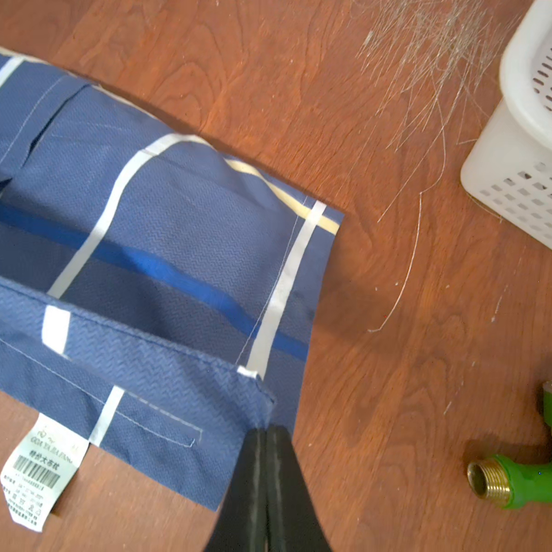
i need the depth for the blue fabric located at (2, 202)
(Unit: mm) No need to be exact.
209
Tell me if the small white printed label would slide into a 29mm opening without touching the sides.
no
